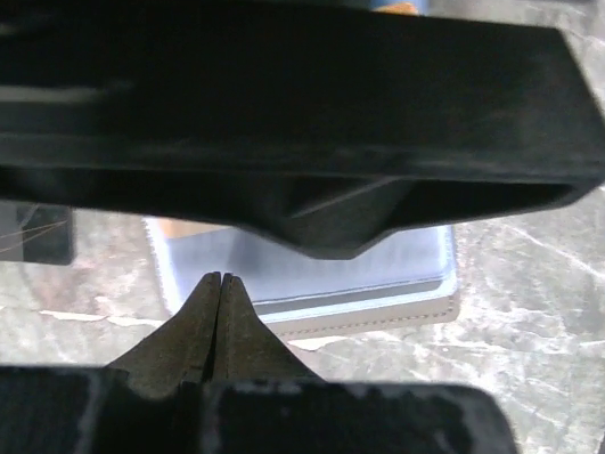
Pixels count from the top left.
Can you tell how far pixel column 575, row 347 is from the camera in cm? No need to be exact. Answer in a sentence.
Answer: Pixel column 575, row 347 appears at a camera distance of 19 centimetres.
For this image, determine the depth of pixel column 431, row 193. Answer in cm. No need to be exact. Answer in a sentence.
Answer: The camera depth at pixel column 431, row 193 is 8 centimetres.
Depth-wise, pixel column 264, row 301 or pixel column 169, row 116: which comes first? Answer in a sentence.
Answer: In this photo, of pixel column 264, row 301 and pixel column 169, row 116, the one closer to the camera is pixel column 169, row 116.
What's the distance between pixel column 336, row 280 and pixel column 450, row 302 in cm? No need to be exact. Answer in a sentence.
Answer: From pixel column 336, row 280 to pixel column 450, row 302 it is 4 centimetres.
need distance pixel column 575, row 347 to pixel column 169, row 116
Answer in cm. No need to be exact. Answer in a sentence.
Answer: As the crow flies, pixel column 575, row 347 to pixel column 169, row 116 is 19 centimetres.
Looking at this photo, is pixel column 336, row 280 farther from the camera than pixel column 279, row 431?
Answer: yes
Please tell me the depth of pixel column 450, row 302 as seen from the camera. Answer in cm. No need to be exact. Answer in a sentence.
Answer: The camera depth at pixel column 450, row 302 is 18 centimetres.
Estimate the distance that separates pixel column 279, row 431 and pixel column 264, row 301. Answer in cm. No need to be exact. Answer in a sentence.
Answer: Pixel column 264, row 301 lies at a distance from pixel column 279, row 431 of about 15 centimetres.
